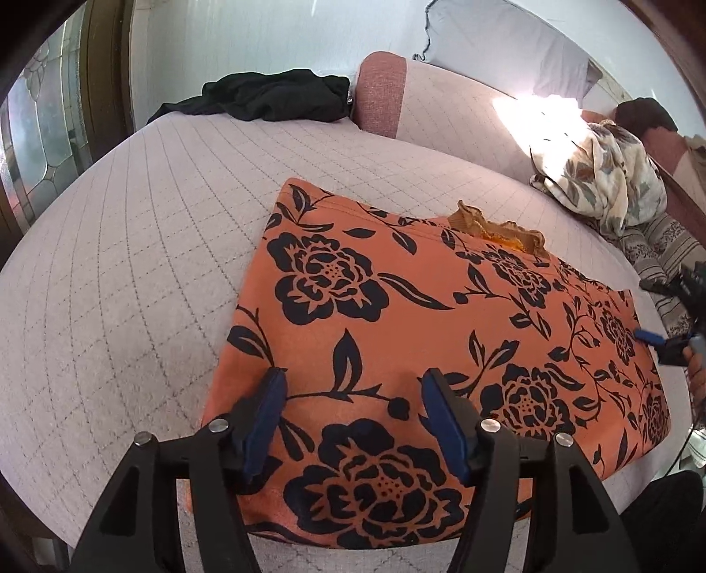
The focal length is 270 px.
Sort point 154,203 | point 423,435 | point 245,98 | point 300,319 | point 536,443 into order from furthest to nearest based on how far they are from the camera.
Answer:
point 245,98, point 154,203, point 300,319, point 423,435, point 536,443

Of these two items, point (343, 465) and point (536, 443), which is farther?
point (343, 465)

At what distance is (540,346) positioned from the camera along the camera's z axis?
0.16 meters

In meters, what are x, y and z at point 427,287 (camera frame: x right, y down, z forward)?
(0.050, -0.011, 0.176)

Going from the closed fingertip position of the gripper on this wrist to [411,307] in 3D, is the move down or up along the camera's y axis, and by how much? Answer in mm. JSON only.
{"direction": "up", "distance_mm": 32}

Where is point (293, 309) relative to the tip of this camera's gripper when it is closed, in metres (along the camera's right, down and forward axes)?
(-0.030, -0.031, 0.008)

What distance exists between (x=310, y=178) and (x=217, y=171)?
0.12 meters

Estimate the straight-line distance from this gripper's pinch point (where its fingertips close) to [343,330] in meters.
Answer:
0.02

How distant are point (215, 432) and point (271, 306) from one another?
7.6 cm

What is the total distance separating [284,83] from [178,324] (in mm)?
523

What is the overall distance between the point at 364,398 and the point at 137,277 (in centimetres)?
18.9

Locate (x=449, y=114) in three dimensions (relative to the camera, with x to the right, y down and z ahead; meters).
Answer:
(0.223, -0.430, 0.484)

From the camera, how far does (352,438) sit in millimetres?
108

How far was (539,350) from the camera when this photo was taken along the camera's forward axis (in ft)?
0.52

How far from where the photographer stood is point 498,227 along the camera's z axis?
0.28 meters

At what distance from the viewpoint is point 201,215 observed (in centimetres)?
22.3

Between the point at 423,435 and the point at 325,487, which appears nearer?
the point at 325,487

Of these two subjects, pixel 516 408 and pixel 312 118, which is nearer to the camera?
pixel 516 408

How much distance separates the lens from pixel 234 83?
39.8 cm

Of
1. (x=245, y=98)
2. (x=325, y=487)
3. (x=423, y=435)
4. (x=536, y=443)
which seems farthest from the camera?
(x=245, y=98)

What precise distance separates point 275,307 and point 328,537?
110 mm

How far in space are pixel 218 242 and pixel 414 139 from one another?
20.75 inches

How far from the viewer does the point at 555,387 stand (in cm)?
14.1

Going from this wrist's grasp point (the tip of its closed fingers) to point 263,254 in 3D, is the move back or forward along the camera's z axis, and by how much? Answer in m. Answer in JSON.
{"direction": "forward", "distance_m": 0.023}

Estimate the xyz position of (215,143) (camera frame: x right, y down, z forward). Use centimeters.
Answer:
(-22.3, -26.1, 34.9)

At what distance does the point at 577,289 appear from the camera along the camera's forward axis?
23.4 centimetres

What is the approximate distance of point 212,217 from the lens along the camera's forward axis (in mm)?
223
